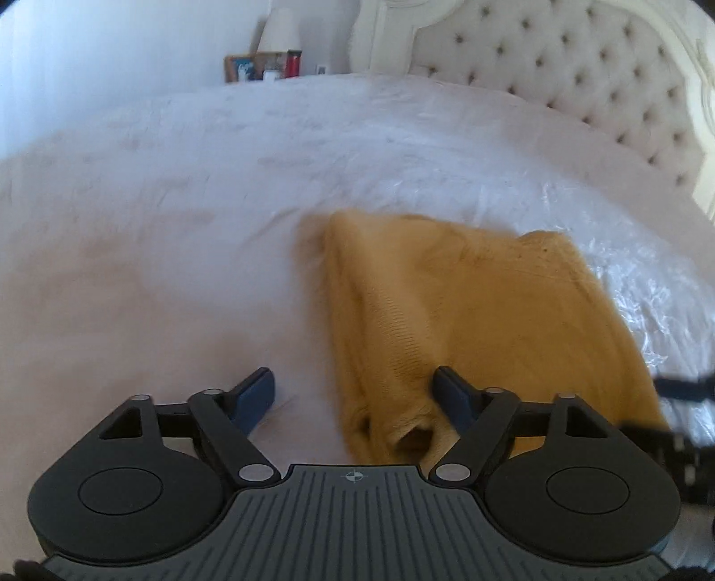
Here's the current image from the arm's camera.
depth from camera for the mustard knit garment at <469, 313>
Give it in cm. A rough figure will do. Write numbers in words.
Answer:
seventeen centimetres
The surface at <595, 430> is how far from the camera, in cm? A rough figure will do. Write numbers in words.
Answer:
seven centimetres
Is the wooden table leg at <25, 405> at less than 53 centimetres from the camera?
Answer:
wooden table leg not visible
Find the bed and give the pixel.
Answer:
<156, 223>
